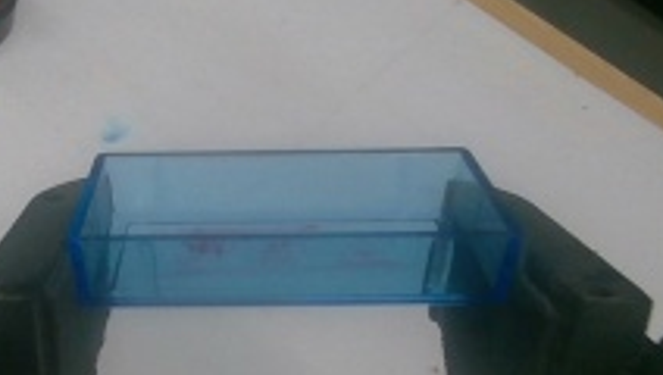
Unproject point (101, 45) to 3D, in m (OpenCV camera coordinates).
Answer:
(-0.088, -0.055, 0.253)

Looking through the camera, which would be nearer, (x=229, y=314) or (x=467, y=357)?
(x=467, y=357)

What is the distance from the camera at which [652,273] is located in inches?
12.16

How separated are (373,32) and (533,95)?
9.2cm

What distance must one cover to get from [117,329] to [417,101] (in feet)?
0.633

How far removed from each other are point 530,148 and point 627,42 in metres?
1.400

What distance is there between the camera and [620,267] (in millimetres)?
302

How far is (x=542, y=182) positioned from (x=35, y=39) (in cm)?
22.3

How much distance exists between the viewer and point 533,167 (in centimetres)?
32.7

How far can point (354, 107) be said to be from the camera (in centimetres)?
29.8

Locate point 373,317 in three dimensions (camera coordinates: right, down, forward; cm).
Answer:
(1.3, 4.2, 22.1)

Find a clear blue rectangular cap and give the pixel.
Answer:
(292, 226)

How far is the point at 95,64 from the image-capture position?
244 mm

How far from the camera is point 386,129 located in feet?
0.974

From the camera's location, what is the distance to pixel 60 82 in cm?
22.9

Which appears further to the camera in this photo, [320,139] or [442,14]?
[442,14]

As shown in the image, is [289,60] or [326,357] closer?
[326,357]

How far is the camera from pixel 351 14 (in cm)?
35.5
